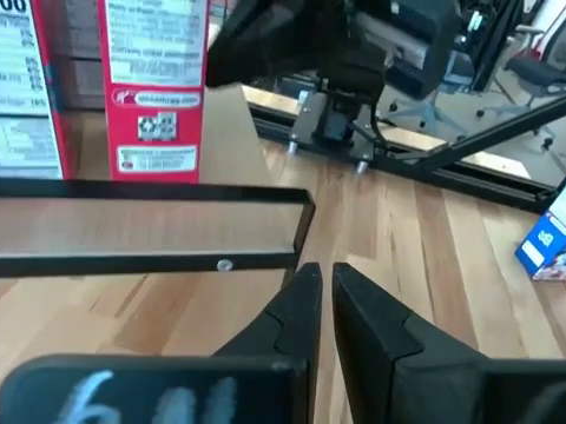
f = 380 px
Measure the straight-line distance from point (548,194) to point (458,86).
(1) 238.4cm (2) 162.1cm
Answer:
(1)
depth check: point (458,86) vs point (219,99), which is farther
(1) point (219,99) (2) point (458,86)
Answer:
(2)
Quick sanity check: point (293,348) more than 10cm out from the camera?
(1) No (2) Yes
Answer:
(1)
